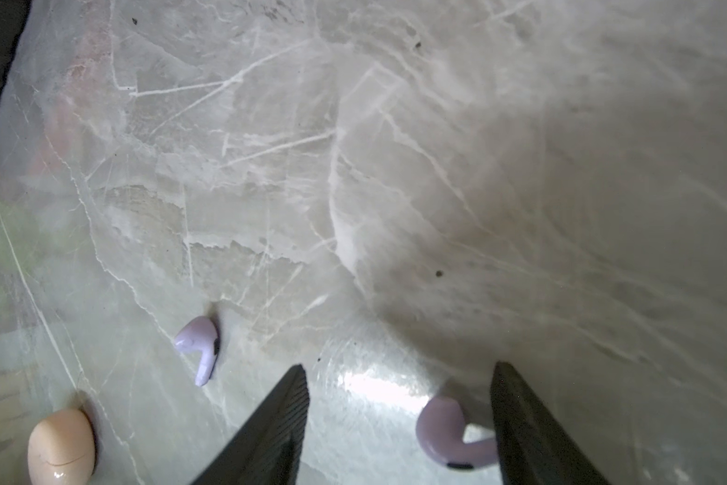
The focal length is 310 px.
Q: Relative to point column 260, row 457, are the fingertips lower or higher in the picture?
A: higher
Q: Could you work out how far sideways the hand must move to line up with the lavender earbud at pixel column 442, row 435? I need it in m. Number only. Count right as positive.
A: 0.015
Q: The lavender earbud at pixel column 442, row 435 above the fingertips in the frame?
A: no
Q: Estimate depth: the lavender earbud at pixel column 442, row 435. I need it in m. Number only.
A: 0.097
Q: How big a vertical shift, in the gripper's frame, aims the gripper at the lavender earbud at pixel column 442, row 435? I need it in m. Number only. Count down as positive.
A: 0.015
